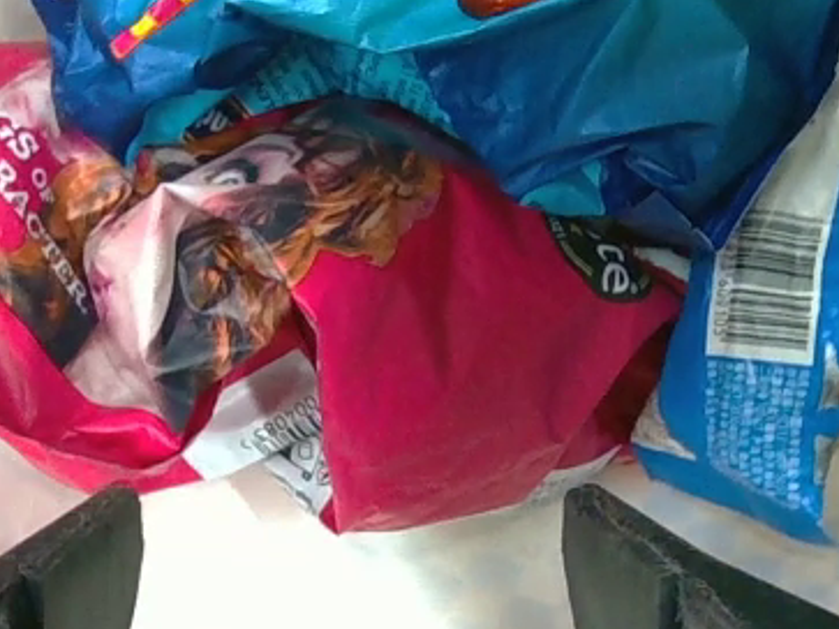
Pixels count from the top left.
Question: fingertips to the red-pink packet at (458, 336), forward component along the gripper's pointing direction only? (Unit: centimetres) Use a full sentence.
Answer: The fingertips would draw level with the red-pink packet at (458, 336) after a forward move of 3.9 cm.

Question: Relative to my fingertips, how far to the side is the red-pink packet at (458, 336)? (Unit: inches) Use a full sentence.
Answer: For the fingers to line up with the red-pink packet at (458, 336), the hand should shift 0.8 in right.

